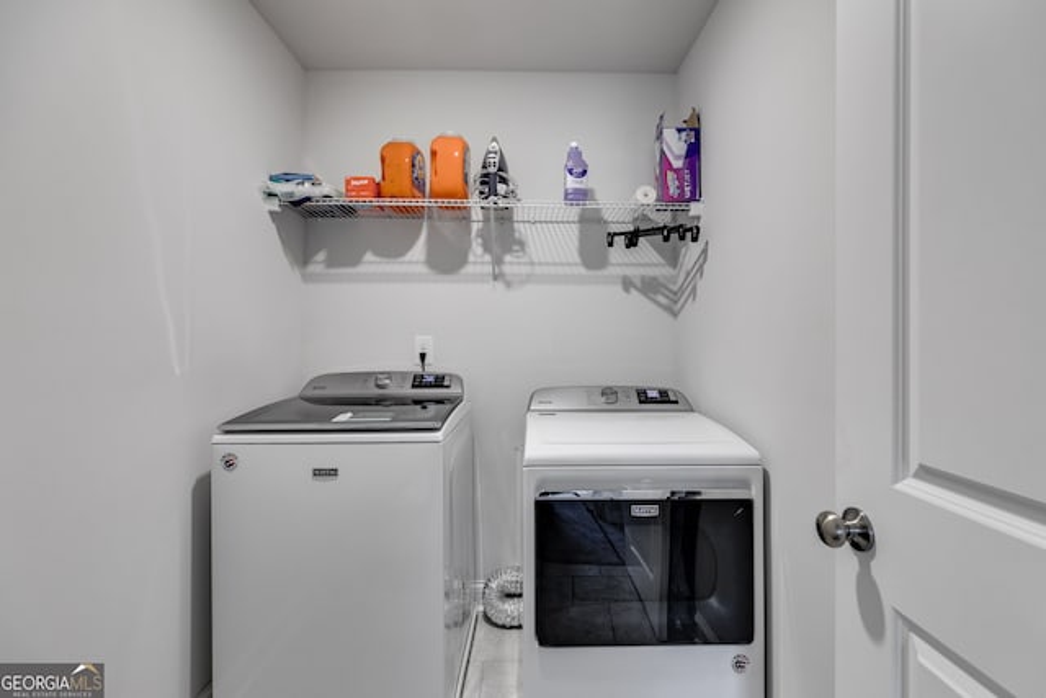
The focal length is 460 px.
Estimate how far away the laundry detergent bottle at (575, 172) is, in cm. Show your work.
Opposite edges: (576, 142), (576, 203)
Physical span ≈ 26.5 cm
Apparent span = 203 - 142 = 61 px
Distance = focal length * physical span / apparent span = 460 * 26.5 / 61 = 199.8 cm
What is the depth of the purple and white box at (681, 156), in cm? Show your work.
Opposite edges: (692, 109), (693, 203)
Physical span ≈ 38.4 cm
Apparent span = sqrt((693 - 692)^2 + (203 - 109)^2) = 94 px
Distance = focal length * physical span / apparent span = 460 * 38.4 / 94 = 187.9 cm
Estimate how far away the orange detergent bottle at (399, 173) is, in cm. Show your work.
Opposite edges: (402, 140), (402, 213)
Physical span ≈ 31.3 cm
Apparent span = 213 - 140 = 73 px
Distance = focal length * physical span / apparent span = 460 * 31.3 / 73 = 197.2 cm
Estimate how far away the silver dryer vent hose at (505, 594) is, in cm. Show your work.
Opposite edges: (504, 567), (504, 629)
Physical span ≈ 28.0 cm
Apparent span = 629 - 567 = 62 px
Distance = focal length * physical span / apparent span = 460 * 28.0 / 62 = 207.7 cm
